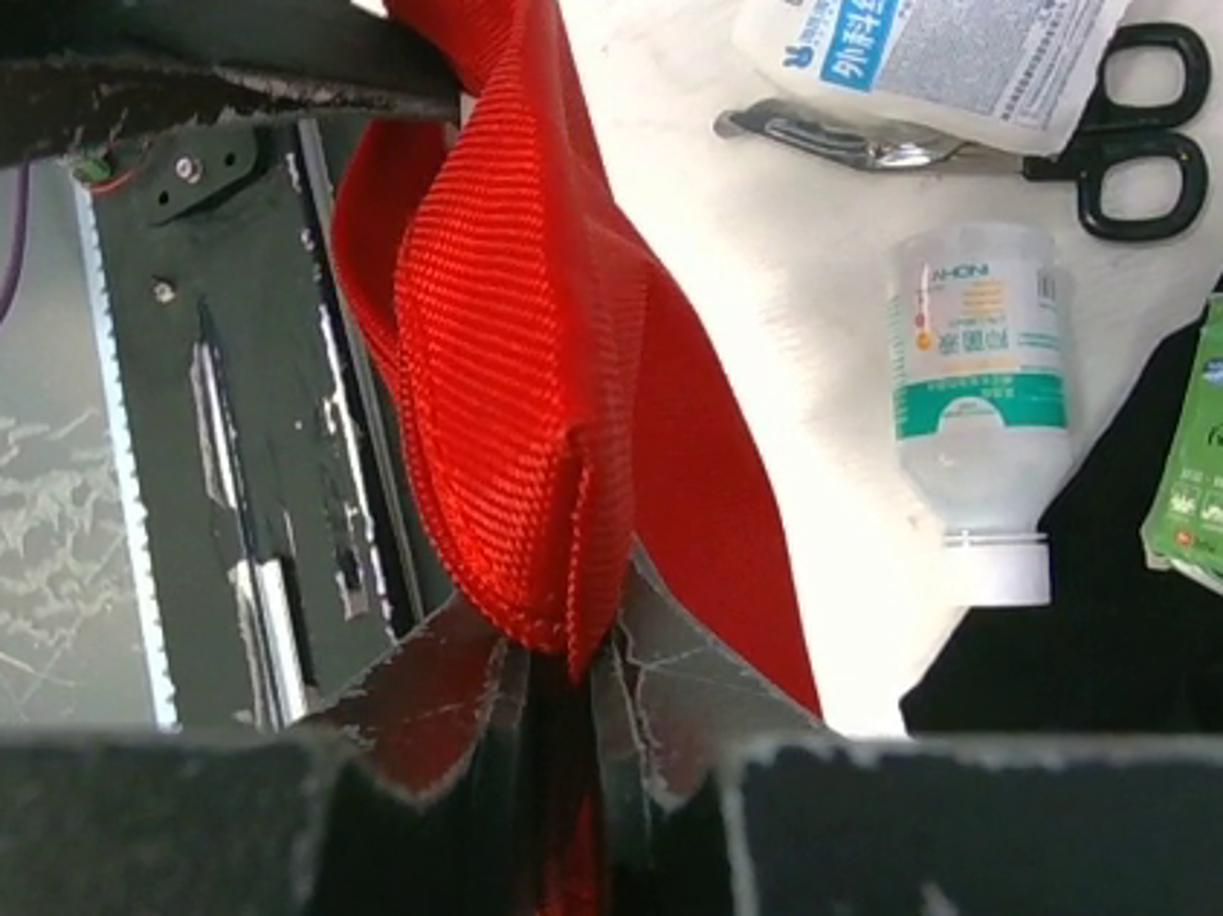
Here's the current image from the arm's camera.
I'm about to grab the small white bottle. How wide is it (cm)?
4.3cm
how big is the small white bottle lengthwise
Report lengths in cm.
9.9cm
